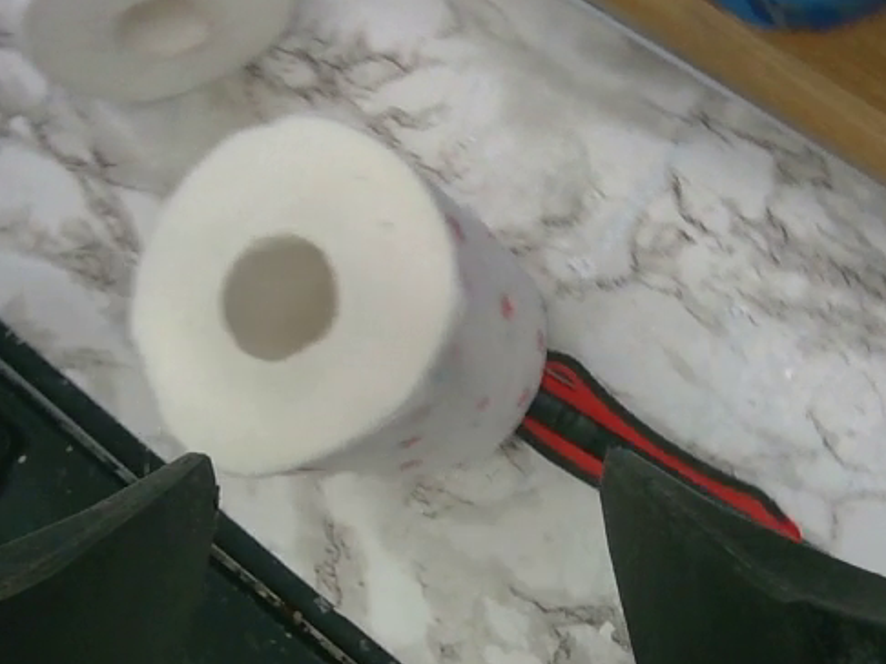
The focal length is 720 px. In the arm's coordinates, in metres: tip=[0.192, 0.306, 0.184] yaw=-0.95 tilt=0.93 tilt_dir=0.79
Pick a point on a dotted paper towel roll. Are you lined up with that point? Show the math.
Dotted paper towel roll: pixel (330, 321)
Where the gripper would land if lowered straight down: (494, 435)
Offset right in the image ≈ -0.035 m
Offset up in the image ≈ 0.037 m
Image right, in the arm's axes = (cos(yaw), sin(yaw)) = (cos(-0.95), sin(-0.95)) = (0.582, -0.813)
Image up, in the arm's axes = (-sin(yaw), cos(yaw)) = (0.813, 0.582)
Move = offset right · image right + offset up · image up = -0.035 · (0.582, -0.813) + 0.037 · (0.813, 0.582) = (0.010, 0.050) m
Goal = tip + move = (0.192, 0.306) + (0.010, 0.050) = (0.202, 0.356) m
Length of the move = √(0.010² + 0.050²) = 0.051 m
Lined up (within 0.02 m)? 0.051 ≥ 0.02, so no
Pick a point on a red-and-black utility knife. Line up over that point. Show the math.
Red-and-black utility knife: pixel (573, 424)
Where the gripper would land if lowered straight down: (494, 435)
Offset right in the image ≈ 0.029 m
Offset up in the image ≈ 0.004 m
Image right, in the arm's axes = (cos(yaw), sin(yaw)) = (cos(-0.95), sin(-0.95)) = (0.582, -0.813)
Image up, in the arm's axes = (-sin(yaw), cos(yaw)) = (0.813, 0.582)
Move = offset right · image right + offset up · image up = 0.029 · (0.582, -0.813) + 0.004 · (0.813, 0.582) = (0.020, -0.021) m
Goal = tip + move = (0.192, 0.306) + (0.020, -0.021) = (0.212, 0.285) m
Length of the move = √(0.020² + (-0.021)²) = 0.029 m
Already lined up (within 0.02 m)? 0.029 ≥ 0.02, so no
